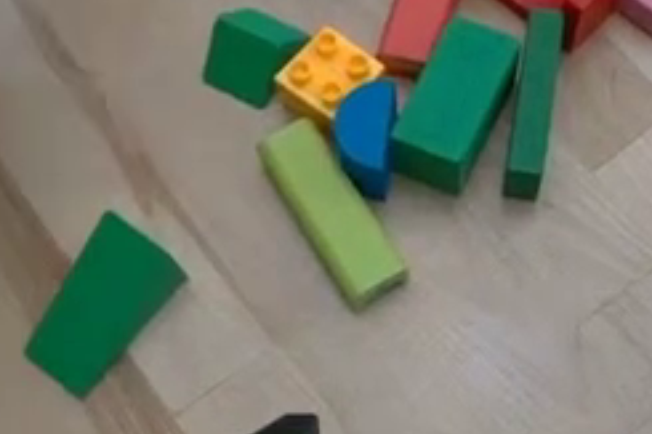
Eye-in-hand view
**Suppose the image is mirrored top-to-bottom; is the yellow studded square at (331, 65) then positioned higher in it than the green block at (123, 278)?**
No.

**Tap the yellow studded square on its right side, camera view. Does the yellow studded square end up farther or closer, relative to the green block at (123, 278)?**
Closer.

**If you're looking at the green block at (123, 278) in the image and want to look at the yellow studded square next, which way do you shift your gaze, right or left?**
Right.

